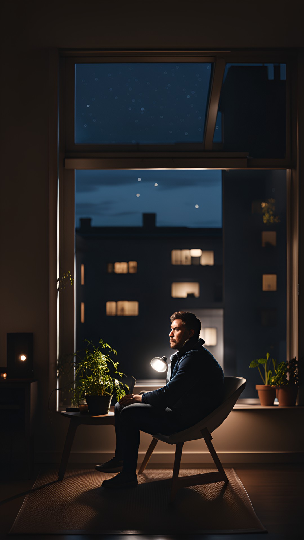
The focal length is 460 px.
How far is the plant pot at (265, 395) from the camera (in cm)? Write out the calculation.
Edge pixels: (265, 385), (265, 405)
Physical size ≈ 19.0 cm
Apparent size = 405 − 385 = 20 px
Distance from the camera = focal length × physical size ÷ apparent size = 460 × 19.0 ÷ 20 = 437.0 cm
